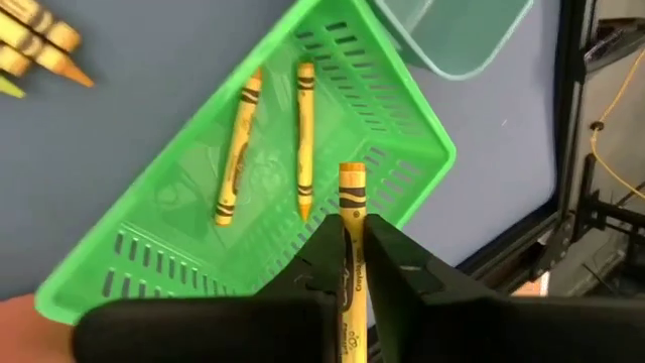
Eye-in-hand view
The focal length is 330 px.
If the gripper's shell got scuffed by the yellow crayon at x=225, y=210, which side, right or left in the camera's view, would the scuff most likely be on?
Left.

Stitching this image onto the left end of a panorama, would the yellow crayon at x=225, y=210 sit nearer the stitch line than the far edge?
No.

